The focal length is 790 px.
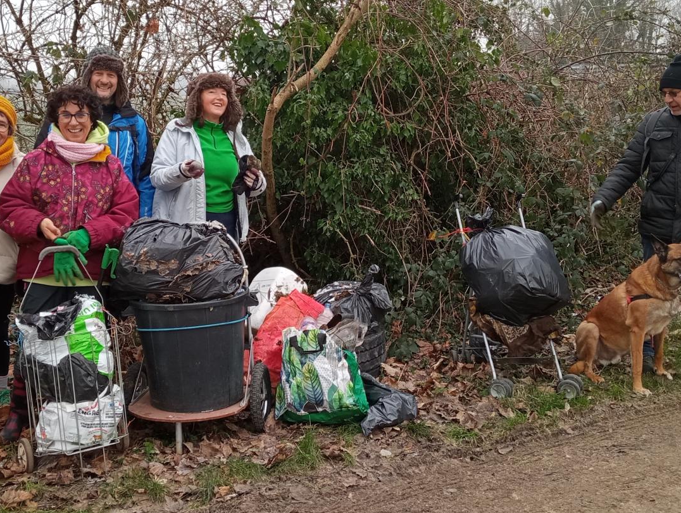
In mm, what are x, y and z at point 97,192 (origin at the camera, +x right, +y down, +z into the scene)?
(-1360, -357, 4319)

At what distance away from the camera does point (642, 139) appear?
18.9 feet

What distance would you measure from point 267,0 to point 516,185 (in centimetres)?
253

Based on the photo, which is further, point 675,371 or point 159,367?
point 675,371

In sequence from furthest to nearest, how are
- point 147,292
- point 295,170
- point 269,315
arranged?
point 295,170, point 269,315, point 147,292

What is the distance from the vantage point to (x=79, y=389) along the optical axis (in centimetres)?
388

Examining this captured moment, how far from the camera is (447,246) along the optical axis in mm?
6389

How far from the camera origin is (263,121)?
6090 millimetres

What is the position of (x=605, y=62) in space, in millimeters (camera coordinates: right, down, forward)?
(2895, -2138, 8742)

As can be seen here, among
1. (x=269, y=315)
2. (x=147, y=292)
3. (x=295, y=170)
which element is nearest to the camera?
(x=147, y=292)

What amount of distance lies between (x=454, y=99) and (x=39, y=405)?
4.11 meters

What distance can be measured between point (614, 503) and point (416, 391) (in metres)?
1.64

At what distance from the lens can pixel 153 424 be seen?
15.1 ft

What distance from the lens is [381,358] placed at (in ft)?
17.4

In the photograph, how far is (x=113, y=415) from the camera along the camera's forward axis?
13.1 ft

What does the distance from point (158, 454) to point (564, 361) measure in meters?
3.13

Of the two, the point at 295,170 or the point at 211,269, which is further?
the point at 295,170

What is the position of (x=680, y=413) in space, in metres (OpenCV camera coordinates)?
(2.13, 0.98, 5.17)

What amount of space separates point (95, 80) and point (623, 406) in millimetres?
3957

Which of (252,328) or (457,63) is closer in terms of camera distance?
(252,328)

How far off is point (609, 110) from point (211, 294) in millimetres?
6114

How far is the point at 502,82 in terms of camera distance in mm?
6793

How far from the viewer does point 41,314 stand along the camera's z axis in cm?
390
